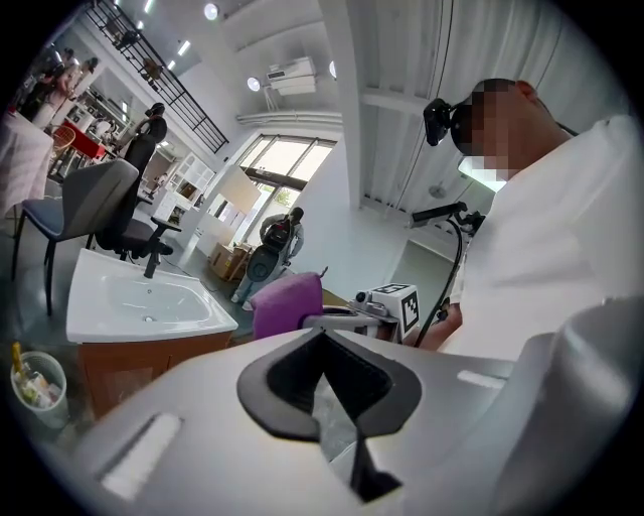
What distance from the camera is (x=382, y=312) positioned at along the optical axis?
21.6 cm

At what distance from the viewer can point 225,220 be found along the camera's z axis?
3.180m

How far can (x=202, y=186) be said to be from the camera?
3677 mm

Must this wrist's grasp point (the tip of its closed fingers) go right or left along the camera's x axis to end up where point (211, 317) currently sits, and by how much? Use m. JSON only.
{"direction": "left", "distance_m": 0.492}

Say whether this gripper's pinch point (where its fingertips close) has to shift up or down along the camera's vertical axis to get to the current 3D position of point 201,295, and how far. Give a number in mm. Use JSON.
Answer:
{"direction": "down", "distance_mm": 162}

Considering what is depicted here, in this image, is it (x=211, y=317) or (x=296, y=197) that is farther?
(x=296, y=197)

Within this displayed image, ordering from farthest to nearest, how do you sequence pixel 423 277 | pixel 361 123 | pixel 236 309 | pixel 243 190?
1. pixel 243 190
2. pixel 423 277
3. pixel 236 309
4. pixel 361 123

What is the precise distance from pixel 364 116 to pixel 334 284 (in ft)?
8.264

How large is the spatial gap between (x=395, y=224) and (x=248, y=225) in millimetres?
3597

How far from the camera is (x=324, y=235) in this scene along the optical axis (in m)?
3.009

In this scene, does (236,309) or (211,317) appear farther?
(236,309)

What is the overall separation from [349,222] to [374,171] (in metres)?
1.085

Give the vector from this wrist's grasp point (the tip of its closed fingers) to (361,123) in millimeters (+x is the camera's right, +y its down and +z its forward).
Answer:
(421, -1487, 1213)

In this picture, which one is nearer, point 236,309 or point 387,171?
point 236,309

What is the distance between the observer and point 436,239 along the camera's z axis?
8.308 ft

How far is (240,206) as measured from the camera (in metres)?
3.197

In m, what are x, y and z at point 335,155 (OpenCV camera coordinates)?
(0.337, -2.544, 3.488)

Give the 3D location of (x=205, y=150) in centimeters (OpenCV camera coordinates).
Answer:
(-445.5, -397.2, 424.6)

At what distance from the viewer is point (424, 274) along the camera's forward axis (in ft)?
8.347

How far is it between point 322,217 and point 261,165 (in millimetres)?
3250

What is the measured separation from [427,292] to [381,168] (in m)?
2.315

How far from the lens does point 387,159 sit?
1.813 m

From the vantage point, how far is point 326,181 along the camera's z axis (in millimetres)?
3335

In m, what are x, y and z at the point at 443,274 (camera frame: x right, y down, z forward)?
(2.355, 0.392, 2.486)

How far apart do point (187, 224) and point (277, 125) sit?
474.7 centimetres

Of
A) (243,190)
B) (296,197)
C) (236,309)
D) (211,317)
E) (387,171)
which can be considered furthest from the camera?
(296,197)

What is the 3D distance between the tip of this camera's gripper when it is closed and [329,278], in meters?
2.695
